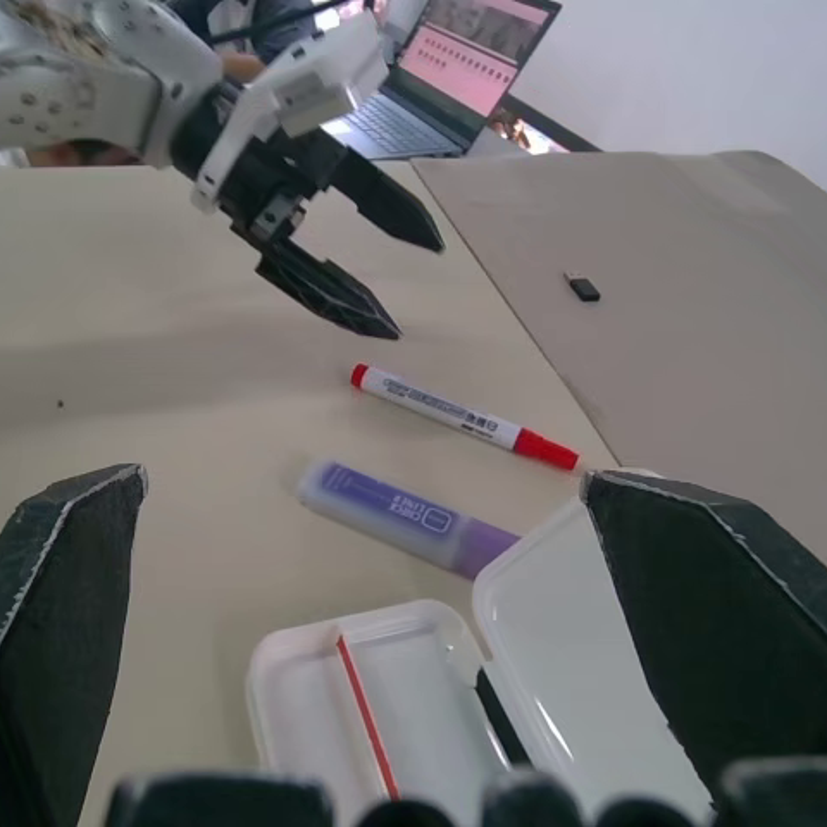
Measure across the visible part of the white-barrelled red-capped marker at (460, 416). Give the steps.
Real span ≈ 12.7 cm
Opposite edges: (352, 373), (577, 463)
Span in the image = √((577 - 352)² + (463 - 373)²) = 242 px
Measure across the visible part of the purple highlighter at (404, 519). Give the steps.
Real span ≈ 2.3 cm
Opposite edges: (395, 544), (414, 496)
Span in the image = √((414 - 395)² + (544 - 496)²) = 52 px
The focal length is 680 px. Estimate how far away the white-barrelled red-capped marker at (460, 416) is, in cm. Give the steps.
Depth = focal length · real span / span in the image = 680 · 12.7 / 242 = 35.7 cm
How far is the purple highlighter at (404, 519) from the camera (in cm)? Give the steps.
Depth = focal length · real span / span in the image = 680 · 2.3 / 52 = 30.1 cm
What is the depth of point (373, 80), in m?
0.286
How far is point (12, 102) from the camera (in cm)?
28.6
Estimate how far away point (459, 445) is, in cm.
36.0
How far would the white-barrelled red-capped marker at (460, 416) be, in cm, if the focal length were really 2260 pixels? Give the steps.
Depth = focal length · real span / span in the image = 2260 · 12.7 / 242 = 118.6 cm
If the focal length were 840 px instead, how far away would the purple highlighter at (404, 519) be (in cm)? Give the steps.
Depth = focal length · real span / span in the image = 840 · 2.3 / 52 = 37.2 cm
